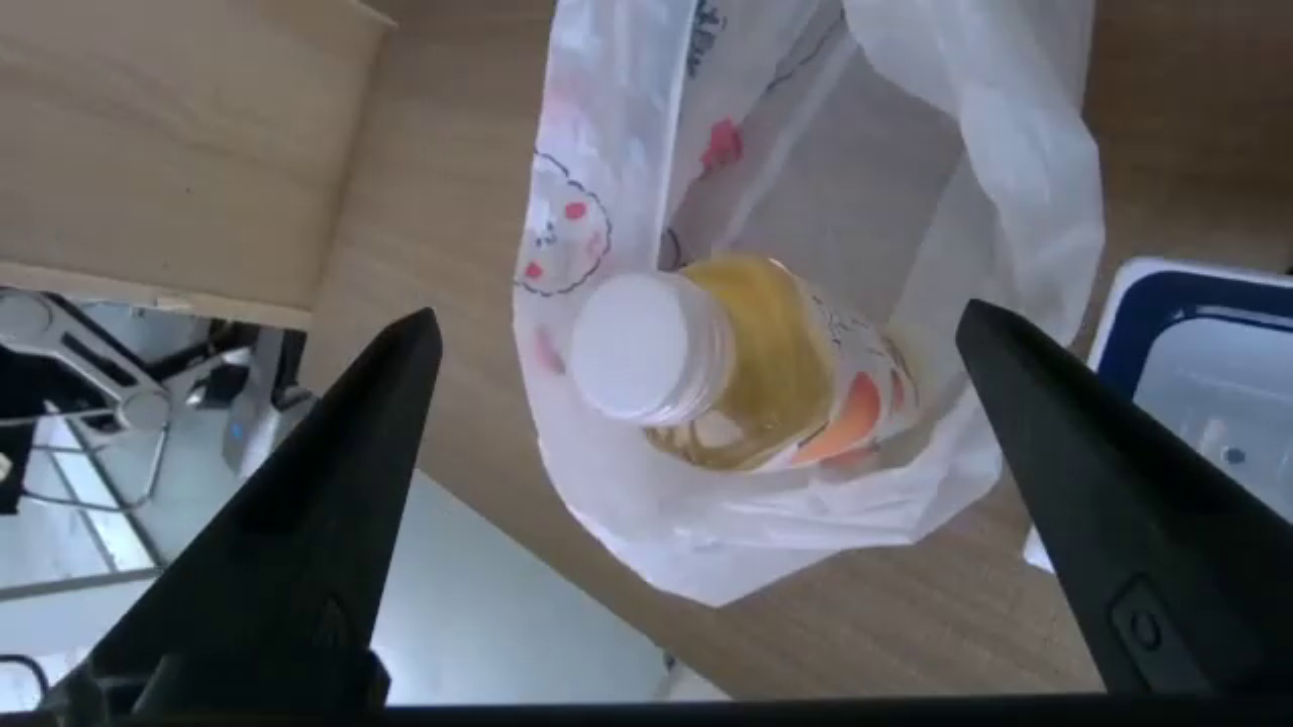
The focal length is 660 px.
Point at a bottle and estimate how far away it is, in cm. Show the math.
Pixel: (760, 382)
Endpoints: (720, 256), (760, 471)
Span in the image = sqrt((760 - 720)^2 + (471 - 256)^2) = 219 px
Actual span: about 6.6 cm
Depth = focal length * actual span / span in the image = 660 * 6.6 / 219 = 19.9 cm
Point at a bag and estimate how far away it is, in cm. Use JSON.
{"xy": [841, 138], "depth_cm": 31.4}
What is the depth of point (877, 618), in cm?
27.7
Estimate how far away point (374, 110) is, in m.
0.571
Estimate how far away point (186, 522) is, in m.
2.139
